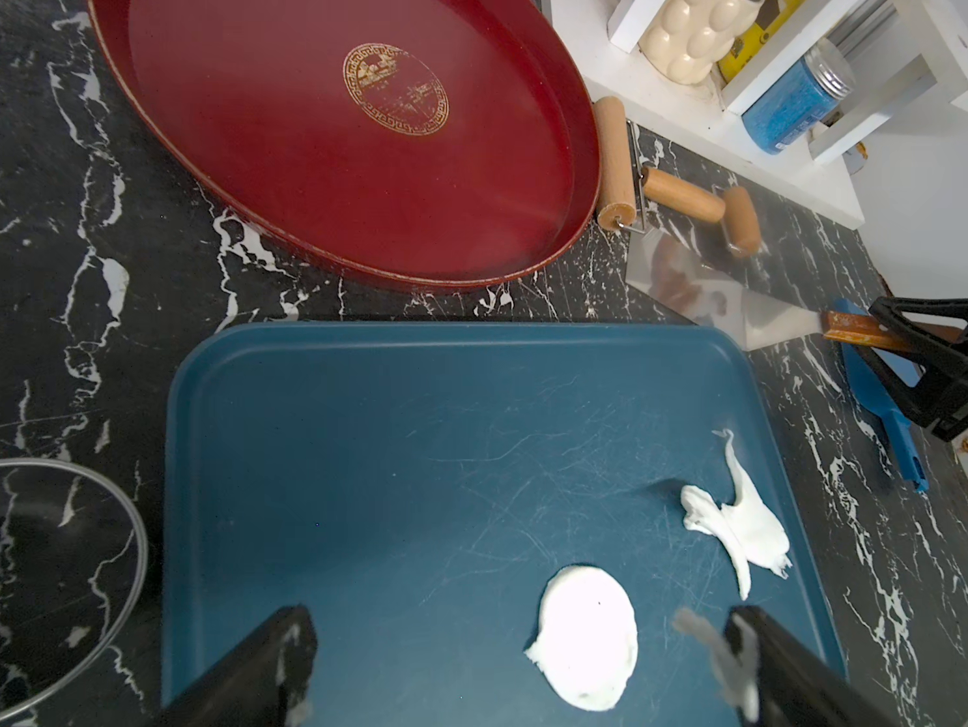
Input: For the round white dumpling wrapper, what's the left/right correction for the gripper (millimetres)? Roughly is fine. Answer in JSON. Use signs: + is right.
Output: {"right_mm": 33}
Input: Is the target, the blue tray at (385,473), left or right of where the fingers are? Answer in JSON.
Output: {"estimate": "left"}
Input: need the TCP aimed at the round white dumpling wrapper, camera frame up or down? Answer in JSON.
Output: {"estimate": "down"}
